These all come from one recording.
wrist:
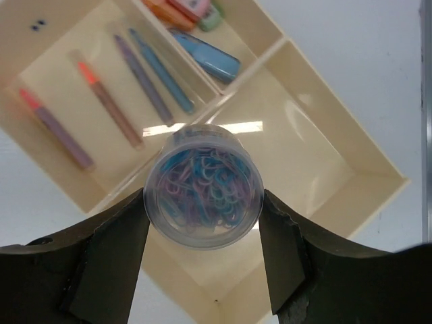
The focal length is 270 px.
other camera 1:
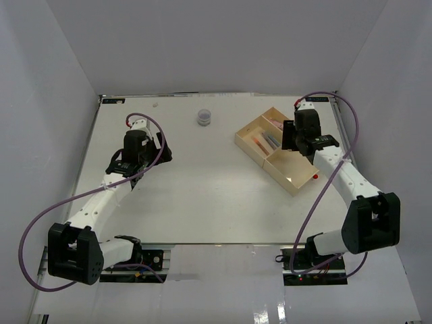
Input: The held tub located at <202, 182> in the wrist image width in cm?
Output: 5.9 cm.
